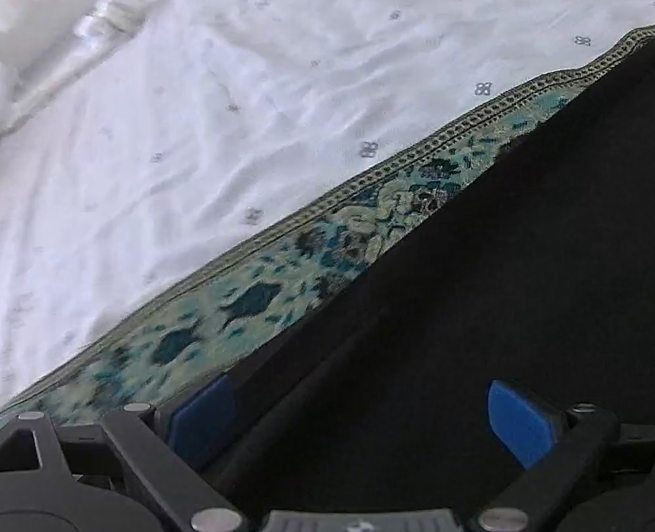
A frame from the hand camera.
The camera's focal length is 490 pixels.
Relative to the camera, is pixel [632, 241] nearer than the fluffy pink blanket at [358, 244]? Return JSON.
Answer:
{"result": null}
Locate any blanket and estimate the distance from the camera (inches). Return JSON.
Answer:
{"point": [303, 39], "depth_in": 16.6}
